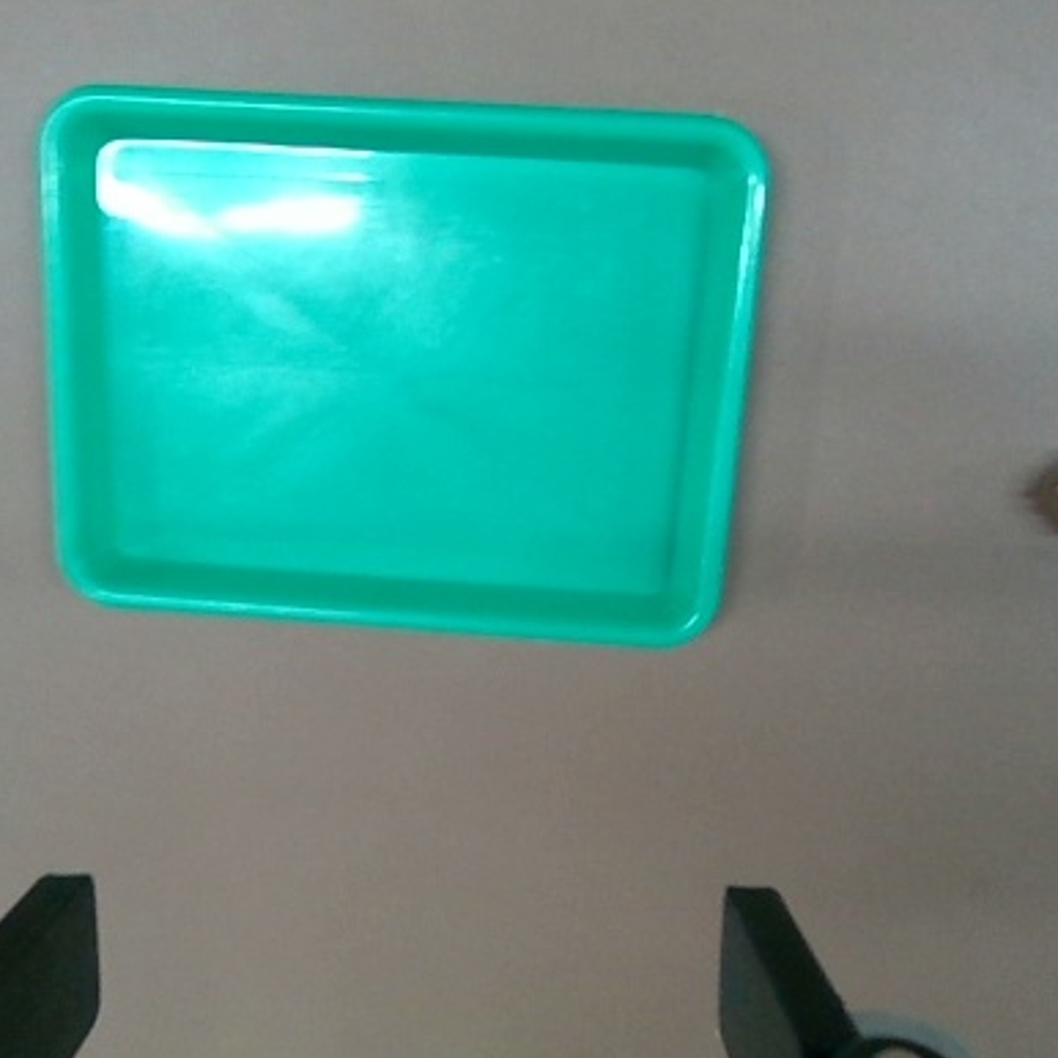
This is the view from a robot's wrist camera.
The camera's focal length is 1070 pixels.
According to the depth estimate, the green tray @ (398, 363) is fifty-three centimetres from the camera.
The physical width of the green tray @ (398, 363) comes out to thirty-four centimetres.
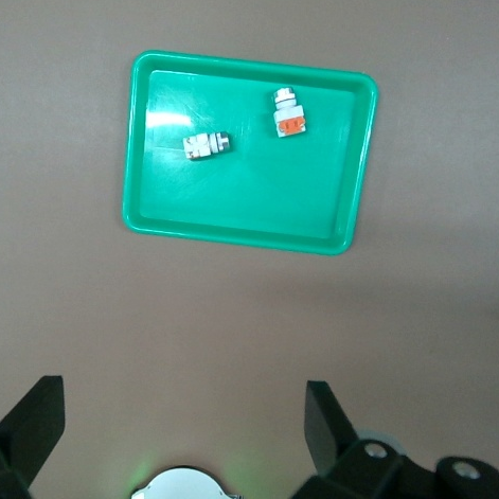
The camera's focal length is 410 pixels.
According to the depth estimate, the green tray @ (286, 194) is sixty-one centimetres from the camera.
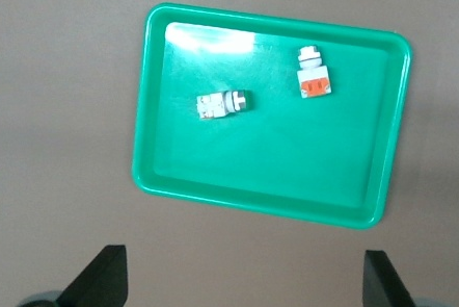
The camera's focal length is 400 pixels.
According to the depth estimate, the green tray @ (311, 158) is fifty-four centimetres from the camera.
